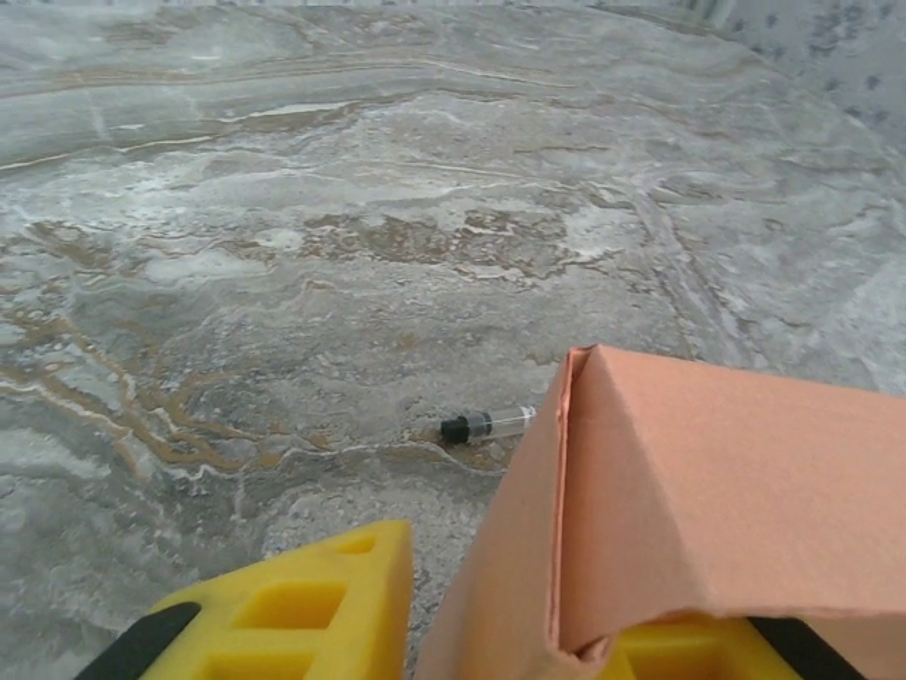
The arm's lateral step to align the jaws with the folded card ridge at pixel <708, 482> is 1.2 inches to the right.
